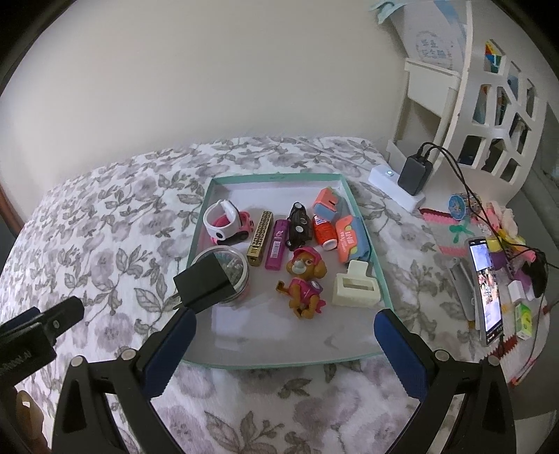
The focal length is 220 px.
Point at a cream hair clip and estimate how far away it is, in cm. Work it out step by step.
Location: (355, 286)
Edge pixels: (356, 307), (360, 261)
Span in pixels = √((360 - 356)² + (307 - 261)²) = 46 px
Physical span ≈ 5.3 cm
Distance from the camera = focal length × physical span / span in pixels = 220 × 5.3 / 46 = 25.3 cm
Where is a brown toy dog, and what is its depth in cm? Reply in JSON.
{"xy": [304, 283], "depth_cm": 23.0}
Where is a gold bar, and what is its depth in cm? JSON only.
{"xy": [260, 238], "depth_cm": 27.7}
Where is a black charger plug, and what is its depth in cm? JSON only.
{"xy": [206, 283], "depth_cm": 19.0}
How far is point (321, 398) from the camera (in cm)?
17.7
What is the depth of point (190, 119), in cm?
47.0
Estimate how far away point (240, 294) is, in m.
0.229
